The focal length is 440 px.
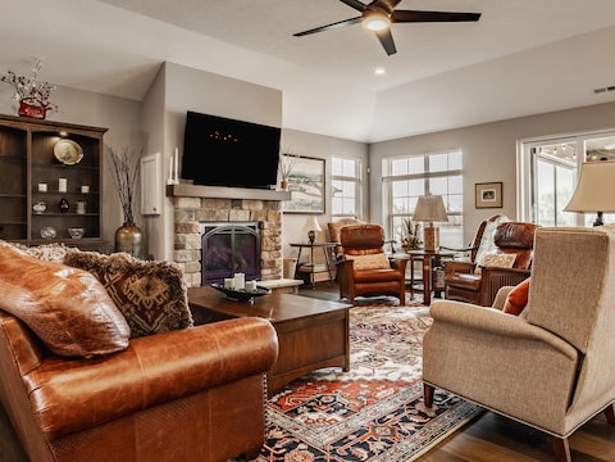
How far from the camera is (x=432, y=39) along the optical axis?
4906mm

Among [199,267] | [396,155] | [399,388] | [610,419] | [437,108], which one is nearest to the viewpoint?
[610,419]

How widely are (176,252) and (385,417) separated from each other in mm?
3561

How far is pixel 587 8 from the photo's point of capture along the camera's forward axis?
413 centimetres

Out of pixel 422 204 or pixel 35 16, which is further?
pixel 422 204

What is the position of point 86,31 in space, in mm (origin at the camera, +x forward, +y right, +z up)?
(4530, -2224, 2012)

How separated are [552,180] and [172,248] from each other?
546 cm

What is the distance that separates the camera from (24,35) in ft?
14.5

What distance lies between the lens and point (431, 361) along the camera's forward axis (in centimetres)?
230

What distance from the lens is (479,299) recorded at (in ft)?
14.9

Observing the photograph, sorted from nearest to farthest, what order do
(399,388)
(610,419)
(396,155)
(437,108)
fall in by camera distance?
(610,419) → (399,388) → (437,108) → (396,155)

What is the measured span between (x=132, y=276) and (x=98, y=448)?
22.8 inches

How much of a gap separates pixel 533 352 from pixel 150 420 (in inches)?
60.7

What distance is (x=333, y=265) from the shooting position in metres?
7.44

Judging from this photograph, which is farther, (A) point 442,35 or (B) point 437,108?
(B) point 437,108

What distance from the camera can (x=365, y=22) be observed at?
3.46 meters

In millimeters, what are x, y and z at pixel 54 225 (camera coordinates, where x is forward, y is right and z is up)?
(5157, -2889, 66)

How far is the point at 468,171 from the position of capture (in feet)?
23.3

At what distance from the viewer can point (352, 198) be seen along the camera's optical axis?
845 cm

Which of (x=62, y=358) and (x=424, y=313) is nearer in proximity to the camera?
(x=62, y=358)

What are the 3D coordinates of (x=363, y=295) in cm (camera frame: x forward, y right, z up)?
(531, 69, -79)

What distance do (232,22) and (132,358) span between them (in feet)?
13.3

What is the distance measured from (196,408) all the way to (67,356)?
0.53 m
